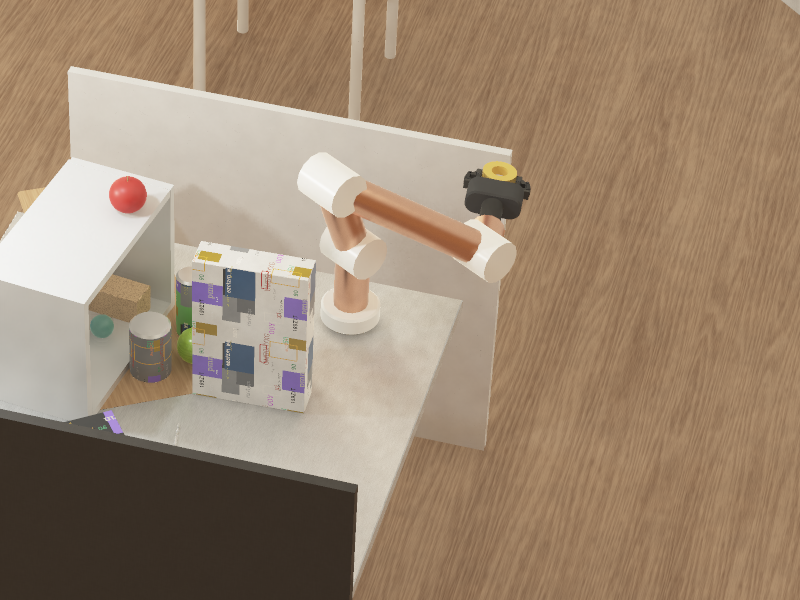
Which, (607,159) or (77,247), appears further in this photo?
(607,159)

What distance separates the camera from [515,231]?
250.38 inches

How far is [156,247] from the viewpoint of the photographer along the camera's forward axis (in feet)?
16.347

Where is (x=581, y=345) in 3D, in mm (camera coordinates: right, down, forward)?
(397, 100, 6058)

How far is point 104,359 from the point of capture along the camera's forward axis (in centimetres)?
492.4

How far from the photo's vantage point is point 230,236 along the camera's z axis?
559.6cm

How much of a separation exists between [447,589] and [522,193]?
0.851 m

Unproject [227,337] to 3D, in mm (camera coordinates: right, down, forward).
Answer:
(-298, 65, 4787)

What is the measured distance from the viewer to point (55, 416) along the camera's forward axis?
4.825 metres

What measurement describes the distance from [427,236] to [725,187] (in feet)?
5.855

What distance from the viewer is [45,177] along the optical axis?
6.434 meters

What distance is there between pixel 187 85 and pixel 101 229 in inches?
78.46

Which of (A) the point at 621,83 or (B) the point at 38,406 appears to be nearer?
(B) the point at 38,406

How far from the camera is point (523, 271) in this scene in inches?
245.98

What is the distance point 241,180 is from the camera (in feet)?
18.040

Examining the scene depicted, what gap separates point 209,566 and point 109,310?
684mm

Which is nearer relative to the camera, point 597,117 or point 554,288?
point 554,288
